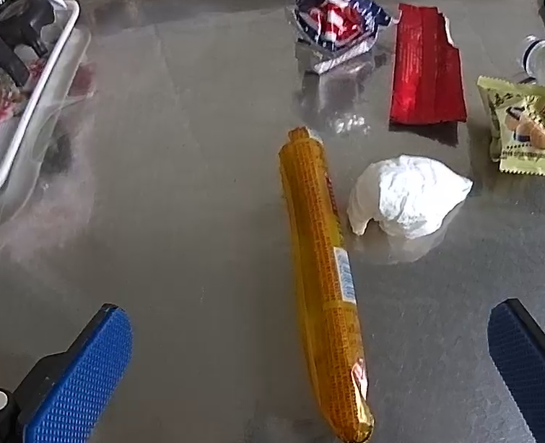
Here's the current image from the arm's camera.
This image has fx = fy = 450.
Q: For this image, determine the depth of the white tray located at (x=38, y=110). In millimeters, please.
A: 351 millimeters.
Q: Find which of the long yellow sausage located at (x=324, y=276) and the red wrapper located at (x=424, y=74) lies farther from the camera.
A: The red wrapper.
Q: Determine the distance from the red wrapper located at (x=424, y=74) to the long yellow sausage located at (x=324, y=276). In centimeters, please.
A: 18.0 centimeters.
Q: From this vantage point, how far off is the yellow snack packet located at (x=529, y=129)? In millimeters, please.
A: 232 millimeters.
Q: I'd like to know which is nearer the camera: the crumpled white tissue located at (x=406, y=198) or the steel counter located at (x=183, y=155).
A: The crumpled white tissue.
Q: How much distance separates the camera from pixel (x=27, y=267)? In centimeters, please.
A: 27.8 centimeters.
